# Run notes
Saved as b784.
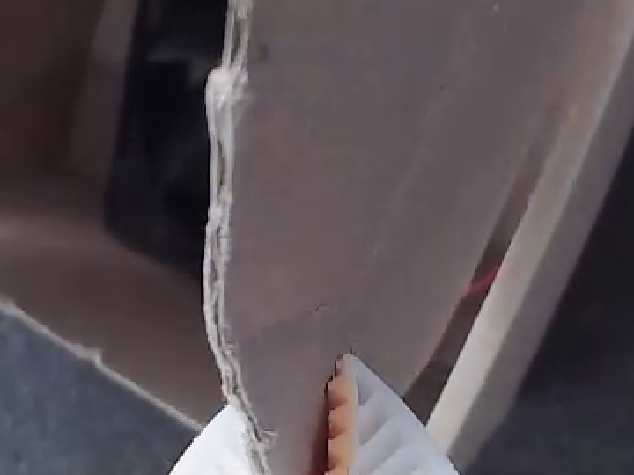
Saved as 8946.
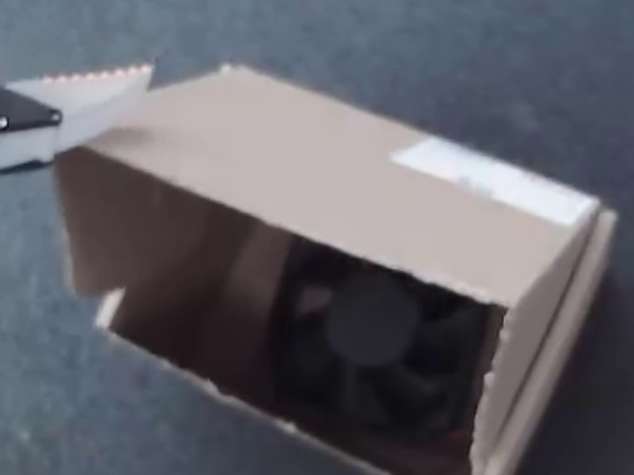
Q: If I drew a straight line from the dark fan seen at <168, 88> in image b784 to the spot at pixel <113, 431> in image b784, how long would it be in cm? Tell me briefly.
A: About 13.0 centimetres apart.
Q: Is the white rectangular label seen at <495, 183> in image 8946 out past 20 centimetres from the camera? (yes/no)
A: Yes
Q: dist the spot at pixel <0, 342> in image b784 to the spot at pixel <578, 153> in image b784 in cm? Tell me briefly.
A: 25.5 centimetres or so.
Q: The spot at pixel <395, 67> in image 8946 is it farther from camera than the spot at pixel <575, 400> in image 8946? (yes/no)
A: Yes
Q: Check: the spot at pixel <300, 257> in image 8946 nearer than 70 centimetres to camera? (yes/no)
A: Yes
